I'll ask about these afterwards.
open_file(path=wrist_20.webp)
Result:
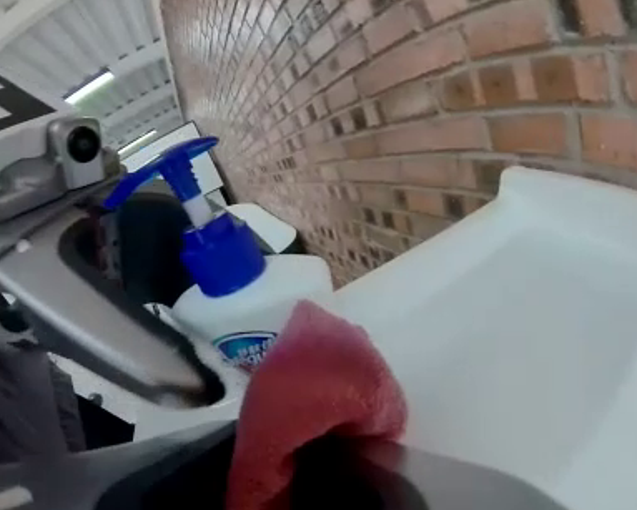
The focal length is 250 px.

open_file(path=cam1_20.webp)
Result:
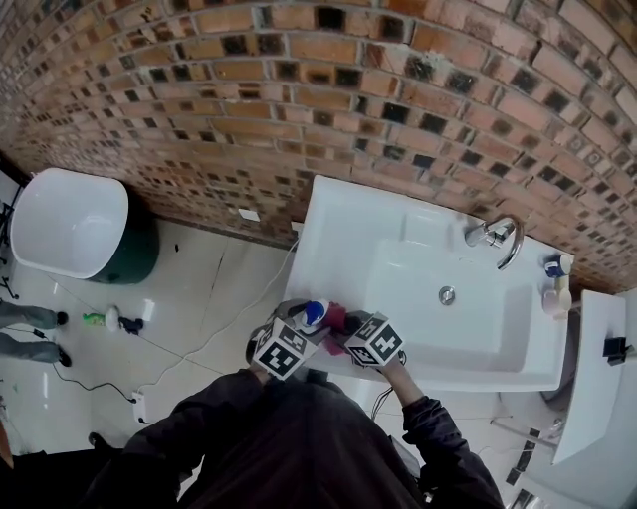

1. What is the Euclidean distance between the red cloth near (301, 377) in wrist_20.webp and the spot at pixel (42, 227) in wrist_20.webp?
The distance is about 11.0 centimetres.
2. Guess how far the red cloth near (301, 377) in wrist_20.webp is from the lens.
The red cloth near (301, 377) in wrist_20.webp sits about 7.6 centimetres away.
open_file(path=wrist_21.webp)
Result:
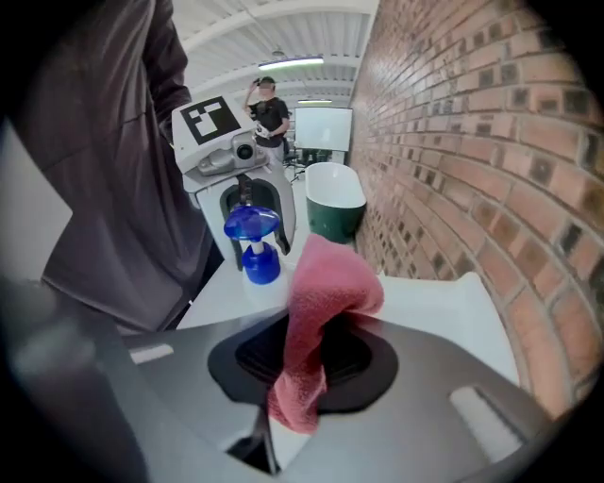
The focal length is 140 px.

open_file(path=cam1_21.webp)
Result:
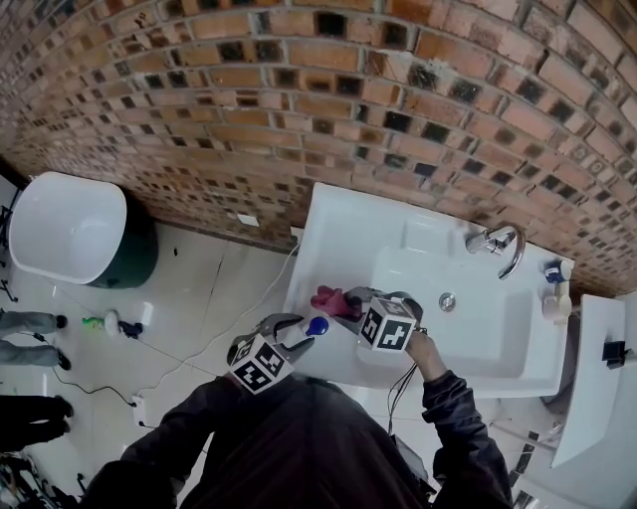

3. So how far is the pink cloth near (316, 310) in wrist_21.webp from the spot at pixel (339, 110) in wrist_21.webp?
~354.0 centimetres
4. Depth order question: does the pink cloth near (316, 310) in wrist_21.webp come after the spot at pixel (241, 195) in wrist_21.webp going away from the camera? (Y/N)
N
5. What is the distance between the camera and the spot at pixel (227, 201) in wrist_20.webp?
I'd estimate 335.9 centimetres.
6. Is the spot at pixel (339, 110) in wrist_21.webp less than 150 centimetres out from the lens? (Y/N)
N
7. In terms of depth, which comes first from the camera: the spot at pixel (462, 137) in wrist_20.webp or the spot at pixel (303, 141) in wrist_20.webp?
Looks like the spot at pixel (462, 137) in wrist_20.webp.
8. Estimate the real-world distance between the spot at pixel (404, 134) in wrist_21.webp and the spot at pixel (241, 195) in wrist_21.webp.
Estimated: 80.2 centimetres.
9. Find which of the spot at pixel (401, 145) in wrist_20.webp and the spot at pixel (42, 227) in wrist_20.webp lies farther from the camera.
That would be the spot at pixel (401, 145) in wrist_20.webp.
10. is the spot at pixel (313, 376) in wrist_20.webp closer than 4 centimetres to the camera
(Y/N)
N
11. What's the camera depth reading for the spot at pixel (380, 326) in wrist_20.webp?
20.5 centimetres from the camera.
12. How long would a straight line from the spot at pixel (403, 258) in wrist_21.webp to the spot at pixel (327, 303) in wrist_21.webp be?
Somewhere around 59.1 centimetres.
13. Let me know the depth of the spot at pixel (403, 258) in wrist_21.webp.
The camera is 51.3 centimetres from the spot at pixel (403, 258) in wrist_21.webp.
